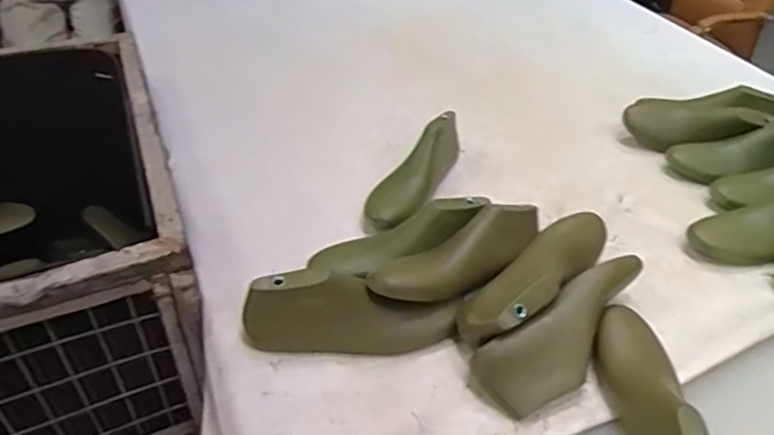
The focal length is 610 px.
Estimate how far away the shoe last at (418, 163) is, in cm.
99.8
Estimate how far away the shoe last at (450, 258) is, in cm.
79.7
